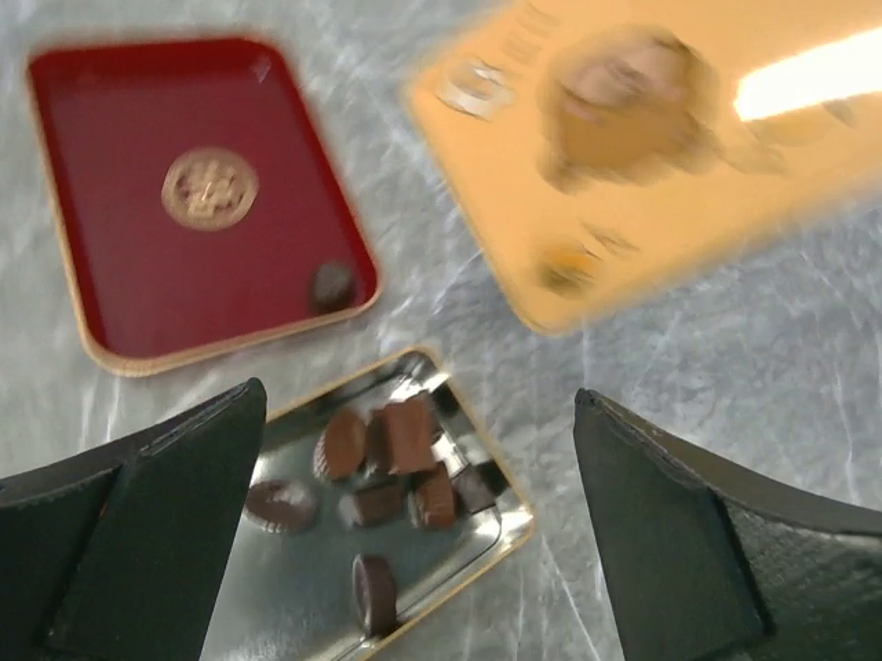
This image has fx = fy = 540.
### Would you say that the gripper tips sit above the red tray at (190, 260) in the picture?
no

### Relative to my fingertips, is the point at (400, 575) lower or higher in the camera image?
lower

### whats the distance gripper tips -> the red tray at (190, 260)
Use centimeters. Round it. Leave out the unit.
24

